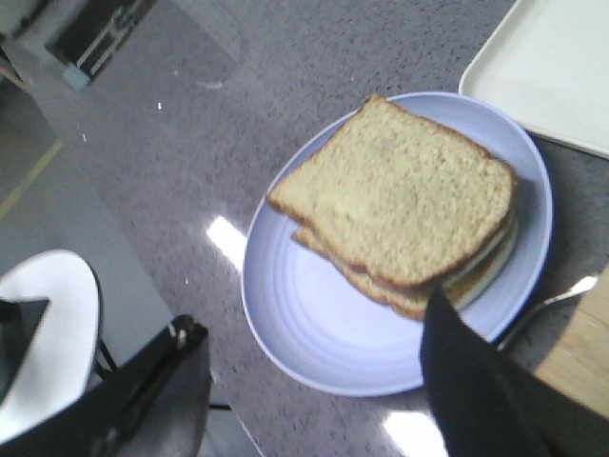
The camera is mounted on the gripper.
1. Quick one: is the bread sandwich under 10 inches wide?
yes
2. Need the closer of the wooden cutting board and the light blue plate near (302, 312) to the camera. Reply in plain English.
Closer: the wooden cutting board
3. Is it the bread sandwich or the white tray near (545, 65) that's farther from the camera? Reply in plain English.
The farther one is the white tray.
